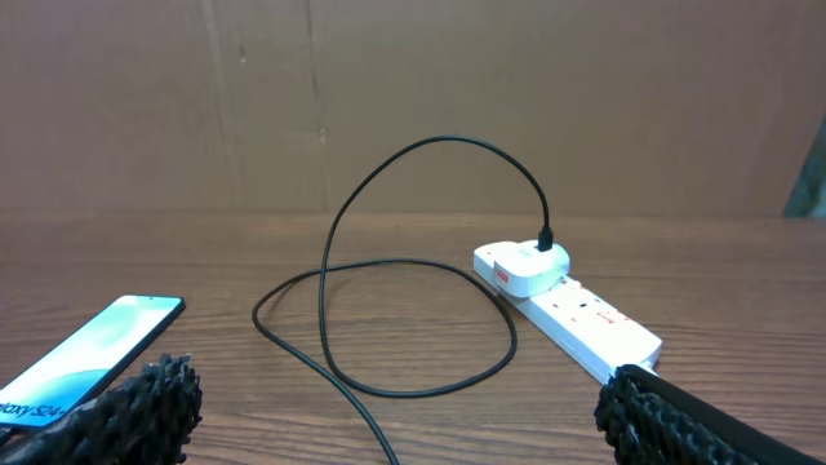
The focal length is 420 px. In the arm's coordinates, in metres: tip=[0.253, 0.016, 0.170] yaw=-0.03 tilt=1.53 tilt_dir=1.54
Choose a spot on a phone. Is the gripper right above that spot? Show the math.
Phone: pixel (72, 373)
Where the gripper would land: below the picture
Error right in the picture ≈ -0.280 m
Error up in the picture ≈ 0.179 m
Picture right, in the arm's axes = (cos(yaw), sin(yaw)) = (cos(-0.03), sin(-0.03)) = (1.000, -0.030)
Picture up, in the arm's axes = (-sin(yaw), cos(yaw)) = (0.030, 1.000)
Move = error right * picture right + error up * picture up = -0.280 * (1.000, -0.030) + 0.179 * (0.030, 1.000) = (-0.275, 0.187) m
Goal = tip + move = (0.253, 0.016) + (-0.275, 0.187) = (-0.022, 0.203) m
Length of the move = sqrt((-0.275)^2 + 0.187^2) = 0.333 m
Lined up (within 0.02 m)? 0.333 >= 0.02, so no
